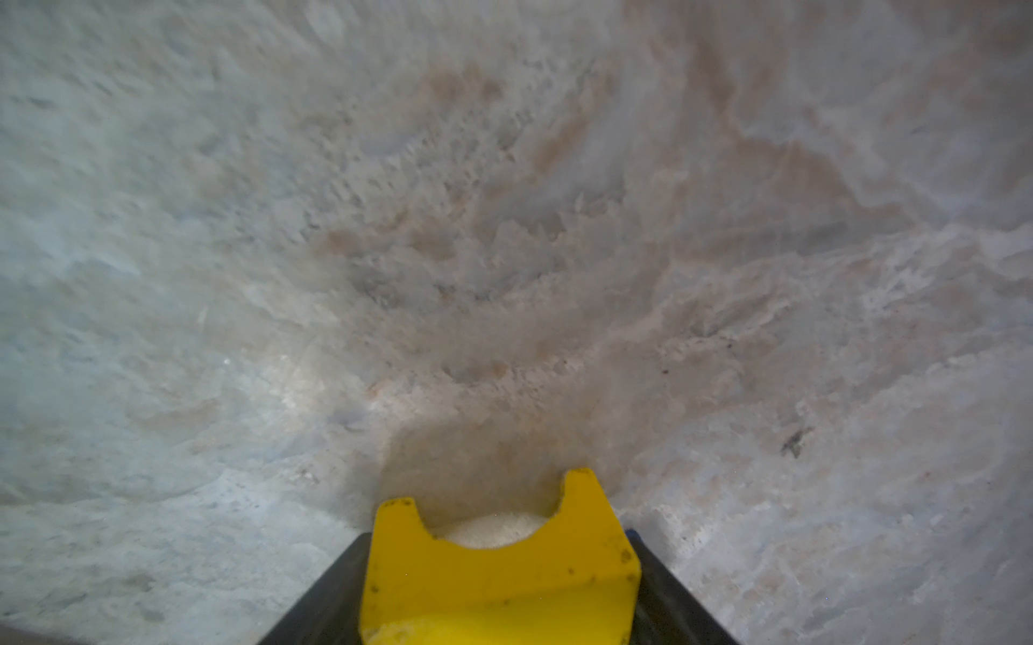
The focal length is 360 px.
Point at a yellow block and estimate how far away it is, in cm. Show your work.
Pixel: (546, 589)
Edges: (369, 556), (636, 556)
Size in the image = 636 - 369 = 267 px
True size ≈ 5.8 cm
Distance = focal length * true size / size in the image = 360 * 5.8 / 267 = 7.8 cm
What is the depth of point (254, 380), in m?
0.077
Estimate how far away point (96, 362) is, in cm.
7.0
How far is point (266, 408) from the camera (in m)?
0.080
